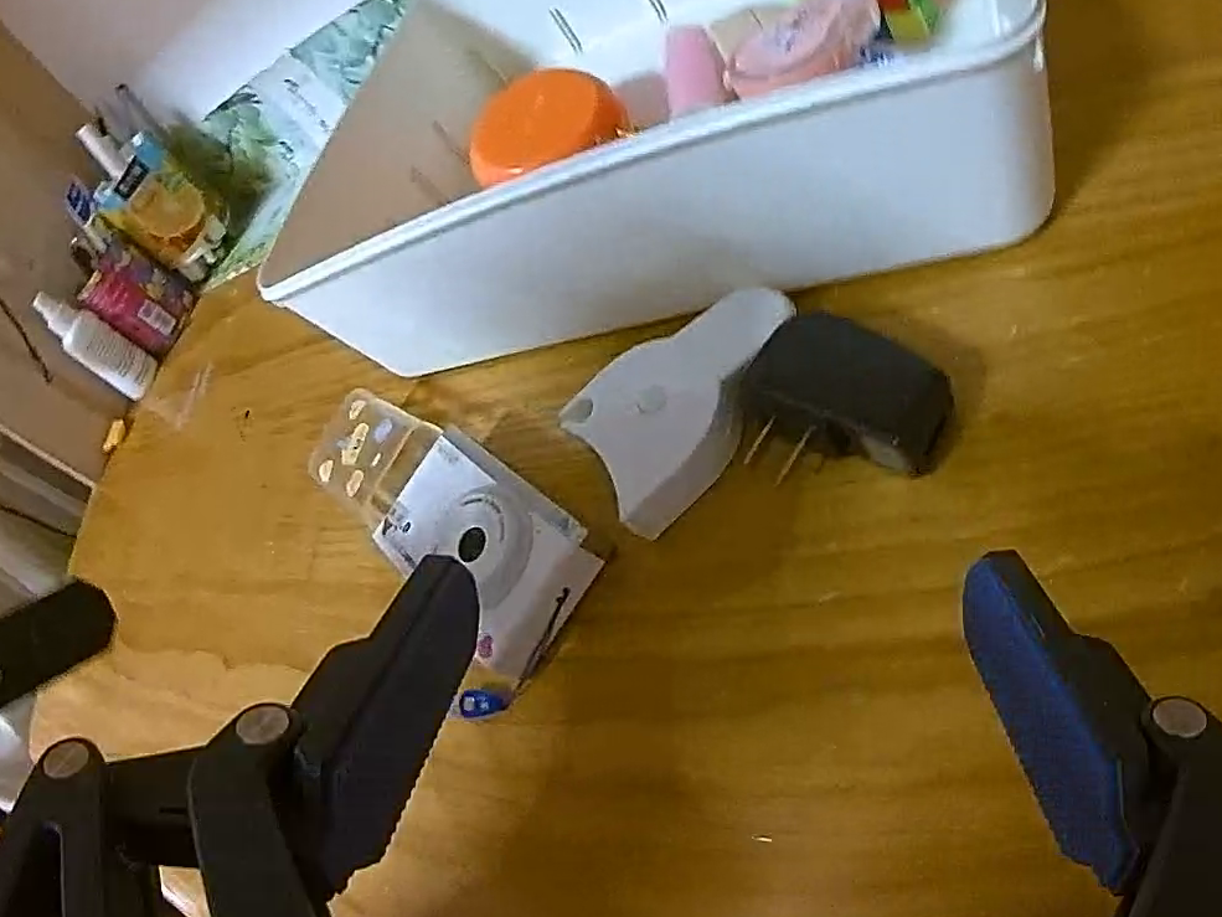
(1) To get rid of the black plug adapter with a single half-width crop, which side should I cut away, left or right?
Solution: right
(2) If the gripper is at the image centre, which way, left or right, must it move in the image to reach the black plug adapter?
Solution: right
